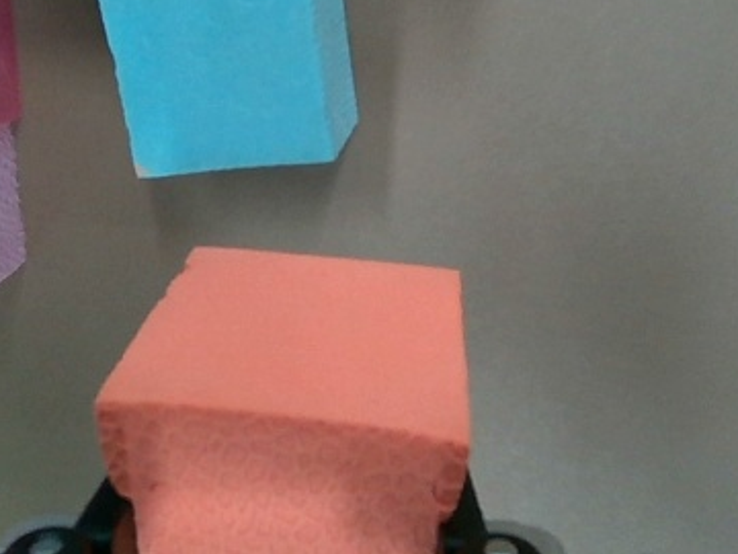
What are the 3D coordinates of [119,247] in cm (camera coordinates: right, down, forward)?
(-9.7, -1.2, 30.6)

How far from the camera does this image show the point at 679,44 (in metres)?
0.256

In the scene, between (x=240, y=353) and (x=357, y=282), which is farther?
(x=357, y=282)

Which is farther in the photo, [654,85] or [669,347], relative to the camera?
[669,347]

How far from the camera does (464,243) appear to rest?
0.290 meters

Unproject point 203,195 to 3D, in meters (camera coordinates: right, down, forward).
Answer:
(-0.062, -0.030, 0.293)

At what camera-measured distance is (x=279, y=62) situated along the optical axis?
0.706ft

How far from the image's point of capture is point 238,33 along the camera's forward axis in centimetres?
21.3

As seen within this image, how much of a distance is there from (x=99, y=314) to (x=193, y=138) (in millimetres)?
122

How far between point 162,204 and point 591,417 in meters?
0.183

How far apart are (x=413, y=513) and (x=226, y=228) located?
183mm

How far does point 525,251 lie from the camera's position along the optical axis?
0.950 feet

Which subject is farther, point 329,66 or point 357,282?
point 329,66

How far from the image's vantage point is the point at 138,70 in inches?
8.68

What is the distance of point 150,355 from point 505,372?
7.54 inches

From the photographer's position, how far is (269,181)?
0.289 meters

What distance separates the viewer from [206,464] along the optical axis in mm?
134

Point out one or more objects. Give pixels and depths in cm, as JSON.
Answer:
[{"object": "light blue block", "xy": [226, 60], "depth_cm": 21.6}, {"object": "orange block", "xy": [288, 493], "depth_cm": 13.5}]
